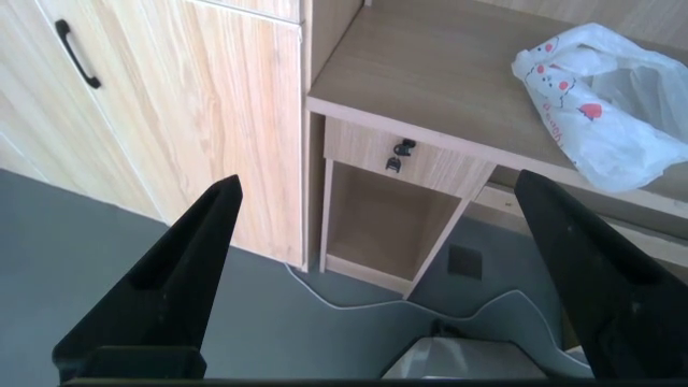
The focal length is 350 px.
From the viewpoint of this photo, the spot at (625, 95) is 63.2 cm away.
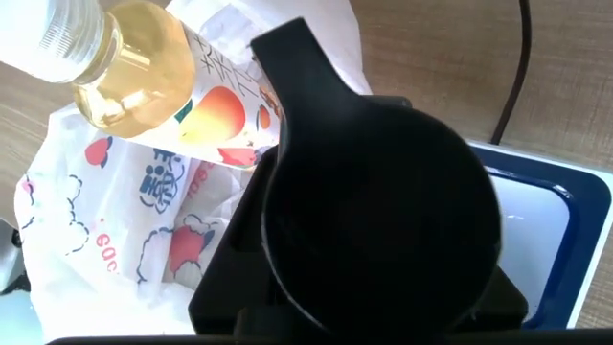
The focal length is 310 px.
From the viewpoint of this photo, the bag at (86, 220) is 26.3 cm away.
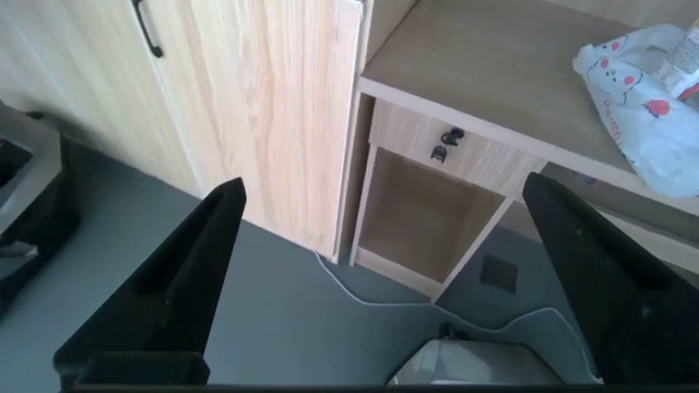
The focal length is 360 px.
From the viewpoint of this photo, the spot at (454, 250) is 102.5 cm away.
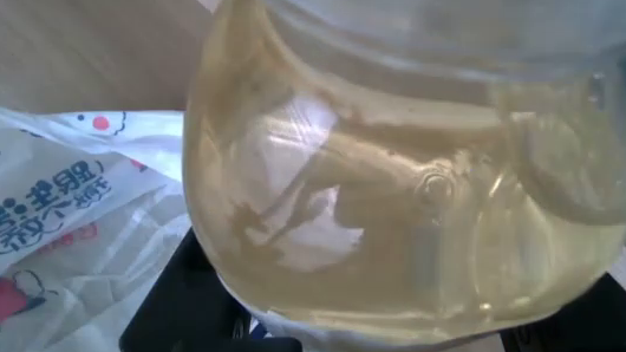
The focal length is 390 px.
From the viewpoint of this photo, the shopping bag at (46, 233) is 33.4 cm away.
